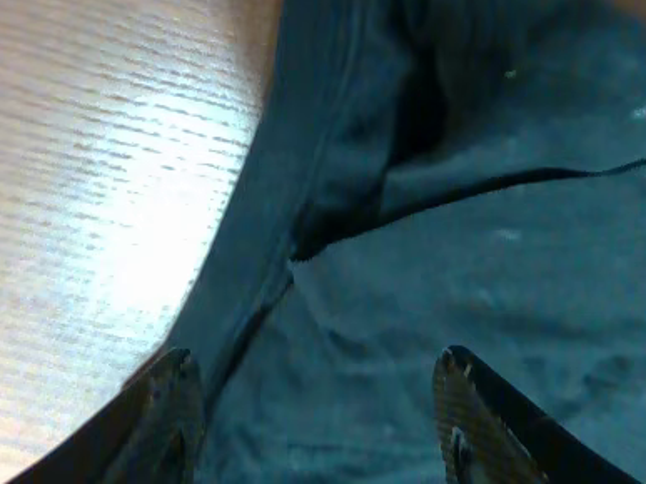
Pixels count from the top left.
axial distance tip to the fabric at pixel (523, 194): 70mm
the fabric at pixel (523, 194) left/right of gripper: right
